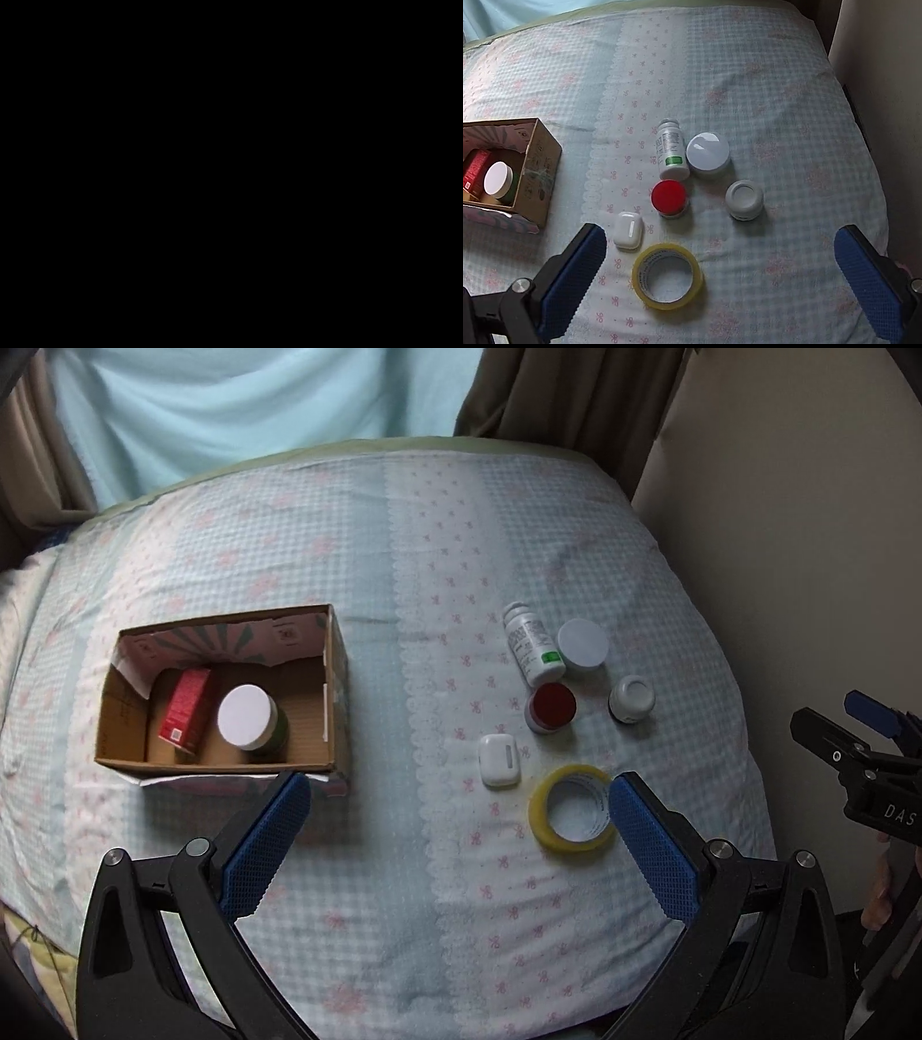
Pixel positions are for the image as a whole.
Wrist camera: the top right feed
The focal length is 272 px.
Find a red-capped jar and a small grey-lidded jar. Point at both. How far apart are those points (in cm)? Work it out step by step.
Red-capped jar: pixel (669, 197), depth ≈ 38.6 cm
Small grey-lidded jar: pixel (743, 199), depth ≈ 37.5 cm
Difference in the image plane ≈ 10.8 cm
Depth difference = 38.6 - 37.5 = 1.1 cm
Total distance = √(difference in the image plane² + depth difference²) = √(10.8² + 1.1²) = 10.9 cm
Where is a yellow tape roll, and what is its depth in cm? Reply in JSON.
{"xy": [669, 276], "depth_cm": 35.7}
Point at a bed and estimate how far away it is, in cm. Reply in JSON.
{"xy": [762, 95], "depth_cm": 52.3}
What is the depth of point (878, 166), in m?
0.62
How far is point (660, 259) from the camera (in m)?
0.37
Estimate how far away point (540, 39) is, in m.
0.65
